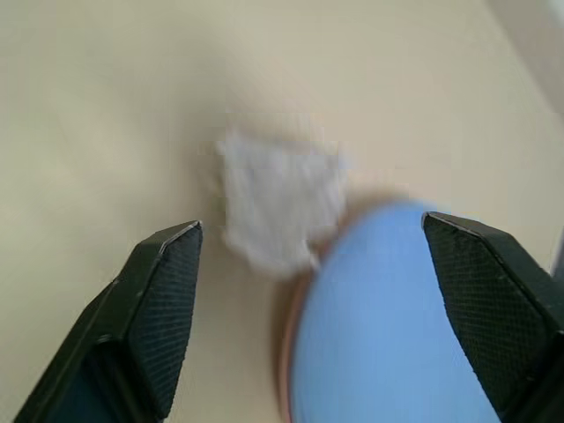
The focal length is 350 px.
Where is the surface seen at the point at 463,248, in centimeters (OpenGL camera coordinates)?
(4.3, -0.9, -8.0)

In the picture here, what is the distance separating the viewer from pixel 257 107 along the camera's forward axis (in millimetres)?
205

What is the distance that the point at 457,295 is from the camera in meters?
0.083

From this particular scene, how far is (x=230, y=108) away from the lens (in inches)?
7.68

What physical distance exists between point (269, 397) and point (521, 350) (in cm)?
12.6

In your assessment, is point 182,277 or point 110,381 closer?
point 110,381

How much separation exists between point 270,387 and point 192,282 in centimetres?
9.8

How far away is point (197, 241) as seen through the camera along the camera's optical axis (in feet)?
0.319

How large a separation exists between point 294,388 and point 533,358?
0.121 meters

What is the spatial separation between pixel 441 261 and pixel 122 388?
8.0 cm

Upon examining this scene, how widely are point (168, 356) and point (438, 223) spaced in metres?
0.075

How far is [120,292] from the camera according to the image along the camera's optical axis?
6.3 cm

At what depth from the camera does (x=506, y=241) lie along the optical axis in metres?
0.072

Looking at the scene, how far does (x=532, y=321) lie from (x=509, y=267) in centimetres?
1.1

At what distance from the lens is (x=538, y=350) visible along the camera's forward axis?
0.190 ft

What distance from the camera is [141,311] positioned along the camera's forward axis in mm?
61

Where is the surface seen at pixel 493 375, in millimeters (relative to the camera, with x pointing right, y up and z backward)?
(44, -34, -69)

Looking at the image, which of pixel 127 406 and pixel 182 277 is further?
pixel 182 277

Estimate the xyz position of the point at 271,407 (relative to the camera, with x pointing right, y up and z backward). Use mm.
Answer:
(-3, -92, -160)

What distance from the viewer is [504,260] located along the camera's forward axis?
0.067m
